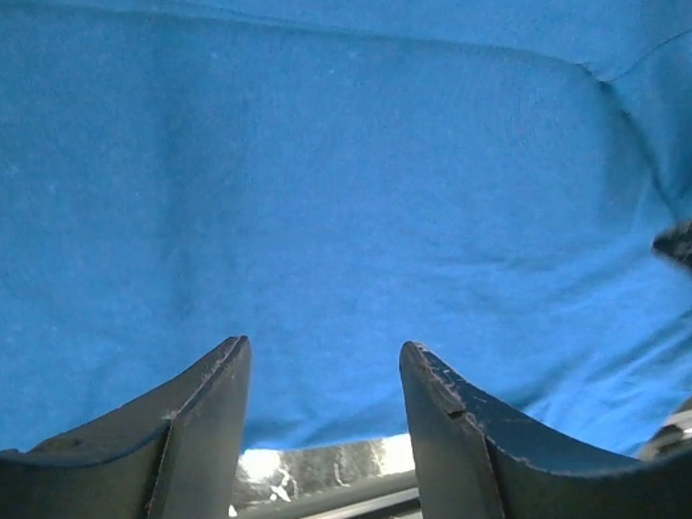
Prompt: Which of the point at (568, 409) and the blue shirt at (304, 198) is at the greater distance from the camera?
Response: point at (568, 409)

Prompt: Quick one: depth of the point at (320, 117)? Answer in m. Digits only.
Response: 0.237

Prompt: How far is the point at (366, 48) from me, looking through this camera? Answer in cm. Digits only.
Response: 23.4

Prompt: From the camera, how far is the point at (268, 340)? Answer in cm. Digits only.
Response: 26.7

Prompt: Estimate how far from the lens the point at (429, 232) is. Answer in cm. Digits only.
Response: 28.1

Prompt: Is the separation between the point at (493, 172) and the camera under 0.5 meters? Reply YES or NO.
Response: YES

